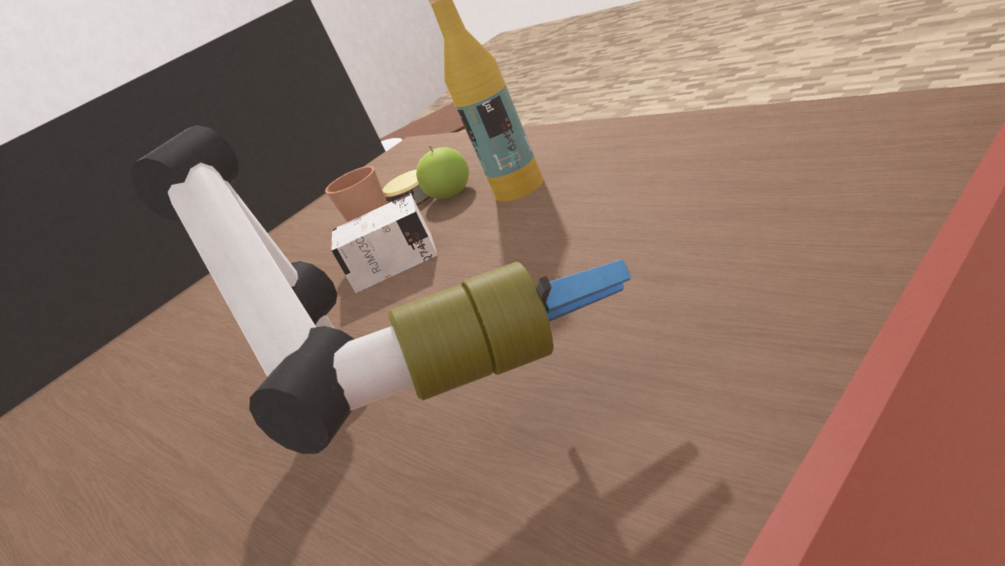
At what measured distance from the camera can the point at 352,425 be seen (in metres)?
0.749

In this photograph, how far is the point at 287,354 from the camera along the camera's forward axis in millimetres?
555

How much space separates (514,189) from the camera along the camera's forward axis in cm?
107.3

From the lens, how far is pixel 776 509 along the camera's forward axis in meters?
0.320

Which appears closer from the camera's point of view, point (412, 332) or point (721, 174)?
point (412, 332)

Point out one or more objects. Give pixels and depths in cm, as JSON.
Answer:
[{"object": "box", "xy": [382, 243], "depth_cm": 99.7}]

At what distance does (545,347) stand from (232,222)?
0.951 feet

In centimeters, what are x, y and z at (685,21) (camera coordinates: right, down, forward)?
(121.5, -173.0, 499.7)

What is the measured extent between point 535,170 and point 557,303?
1.753 ft

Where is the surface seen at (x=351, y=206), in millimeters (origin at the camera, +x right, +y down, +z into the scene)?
(-218, -110, 1087)

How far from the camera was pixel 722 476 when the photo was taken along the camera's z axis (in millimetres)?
517

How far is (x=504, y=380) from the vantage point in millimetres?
714

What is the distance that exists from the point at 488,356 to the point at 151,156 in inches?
14.29

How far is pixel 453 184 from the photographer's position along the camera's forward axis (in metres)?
1.154

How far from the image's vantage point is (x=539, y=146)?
123.4cm

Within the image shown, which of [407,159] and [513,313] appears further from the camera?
[407,159]

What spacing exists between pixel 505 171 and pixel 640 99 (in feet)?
10.448

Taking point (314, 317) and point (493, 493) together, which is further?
point (314, 317)
